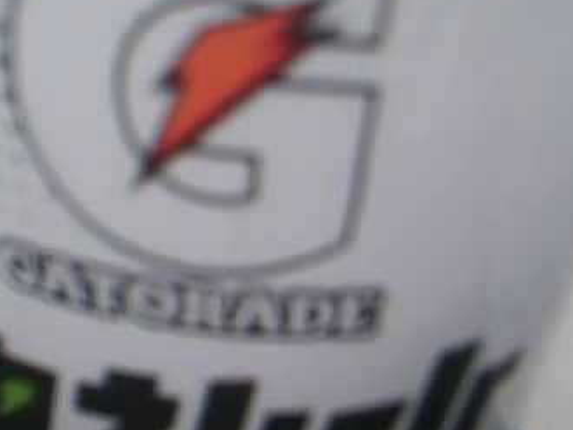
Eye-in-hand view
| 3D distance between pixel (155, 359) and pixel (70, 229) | 12 mm |
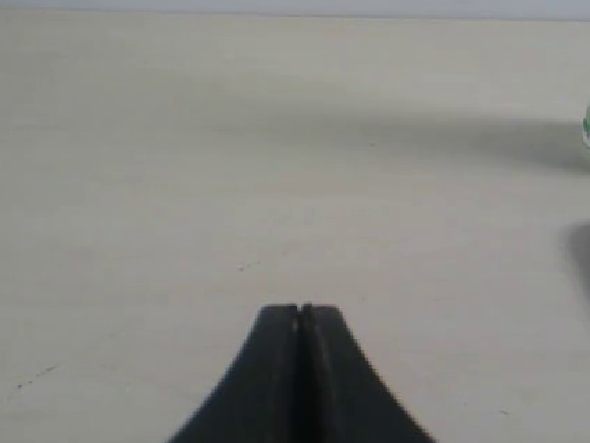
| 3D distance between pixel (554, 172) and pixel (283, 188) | 183 mm |
